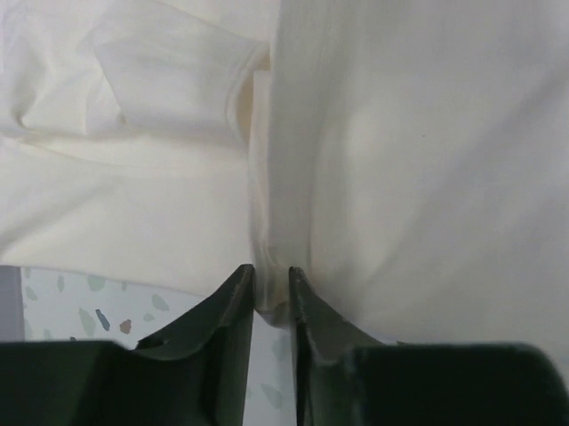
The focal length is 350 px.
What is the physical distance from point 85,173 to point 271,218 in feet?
0.43

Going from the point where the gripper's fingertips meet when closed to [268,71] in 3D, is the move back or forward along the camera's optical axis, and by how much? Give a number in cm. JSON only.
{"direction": "forward", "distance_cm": 2.0}

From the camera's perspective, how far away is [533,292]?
0.14m

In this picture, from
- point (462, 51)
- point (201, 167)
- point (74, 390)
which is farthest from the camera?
point (201, 167)

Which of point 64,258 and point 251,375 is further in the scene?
point 64,258

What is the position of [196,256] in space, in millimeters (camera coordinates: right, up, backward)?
(-52, -22, -193)

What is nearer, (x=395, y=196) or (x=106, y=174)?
(x=395, y=196)

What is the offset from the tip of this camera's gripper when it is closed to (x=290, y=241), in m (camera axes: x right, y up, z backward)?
(0.008, 0.012, -0.017)

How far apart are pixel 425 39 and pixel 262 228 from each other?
4.33 inches

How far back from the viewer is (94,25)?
0.20 meters

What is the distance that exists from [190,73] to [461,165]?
5.33 inches

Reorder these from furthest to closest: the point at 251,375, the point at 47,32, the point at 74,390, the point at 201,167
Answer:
the point at 47,32 > the point at 201,167 > the point at 251,375 > the point at 74,390

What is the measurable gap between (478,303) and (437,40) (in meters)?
0.11

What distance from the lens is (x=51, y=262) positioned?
23.5cm

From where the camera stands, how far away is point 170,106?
17.8 centimetres

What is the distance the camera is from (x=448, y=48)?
5.57 inches

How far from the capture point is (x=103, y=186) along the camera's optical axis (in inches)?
8.35

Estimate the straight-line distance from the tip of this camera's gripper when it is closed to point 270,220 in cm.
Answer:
2.8

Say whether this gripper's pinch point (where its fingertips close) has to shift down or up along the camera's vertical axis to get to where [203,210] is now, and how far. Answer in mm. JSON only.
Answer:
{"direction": "up", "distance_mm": 27}

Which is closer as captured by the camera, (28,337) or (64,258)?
(64,258)

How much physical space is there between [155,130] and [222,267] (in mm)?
85

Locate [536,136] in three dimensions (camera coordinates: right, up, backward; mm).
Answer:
(95, 31, -132)

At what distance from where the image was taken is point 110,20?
0.631 ft

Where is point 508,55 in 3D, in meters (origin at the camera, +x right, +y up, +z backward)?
(0.085, 0.063, -0.134)

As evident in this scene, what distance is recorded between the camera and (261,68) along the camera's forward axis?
170 millimetres

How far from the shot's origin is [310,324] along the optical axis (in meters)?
0.09

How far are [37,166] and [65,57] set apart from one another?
7.3cm
